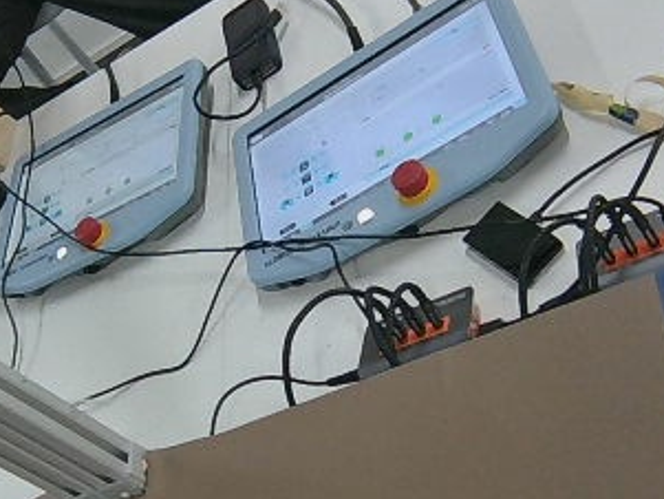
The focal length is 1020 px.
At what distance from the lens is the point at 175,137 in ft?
3.54

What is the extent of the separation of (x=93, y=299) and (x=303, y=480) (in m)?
0.49

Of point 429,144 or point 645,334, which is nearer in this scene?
point 645,334

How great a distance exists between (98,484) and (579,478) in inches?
13.05

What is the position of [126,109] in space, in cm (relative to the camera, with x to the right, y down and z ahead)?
(-23.5, -16.0, 116.5)

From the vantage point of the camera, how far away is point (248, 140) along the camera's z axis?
1.00 meters

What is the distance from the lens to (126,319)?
100.7 cm

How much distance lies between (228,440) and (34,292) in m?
0.49

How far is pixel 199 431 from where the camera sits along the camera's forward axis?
86.6 cm

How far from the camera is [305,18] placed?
111.3 cm

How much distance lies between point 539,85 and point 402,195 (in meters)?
0.14

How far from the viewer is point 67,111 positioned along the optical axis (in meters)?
1.28

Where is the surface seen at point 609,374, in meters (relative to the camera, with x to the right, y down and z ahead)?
(0.151, 0.068, 0.562)

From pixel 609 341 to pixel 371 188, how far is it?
0.33 metres

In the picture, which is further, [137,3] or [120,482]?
[137,3]

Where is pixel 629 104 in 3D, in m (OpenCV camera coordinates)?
(0.223, -0.108, 0.787)

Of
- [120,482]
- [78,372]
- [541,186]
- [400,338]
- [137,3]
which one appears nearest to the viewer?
[120,482]

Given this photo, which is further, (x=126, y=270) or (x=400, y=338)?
(x=126, y=270)

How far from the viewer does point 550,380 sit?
1.904ft

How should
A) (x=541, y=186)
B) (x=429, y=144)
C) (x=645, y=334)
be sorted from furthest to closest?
1. (x=429, y=144)
2. (x=541, y=186)
3. (x=645, y=334)

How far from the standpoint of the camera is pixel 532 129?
795mm

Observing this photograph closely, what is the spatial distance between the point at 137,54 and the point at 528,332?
817 mm

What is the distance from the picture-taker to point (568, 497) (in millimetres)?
537
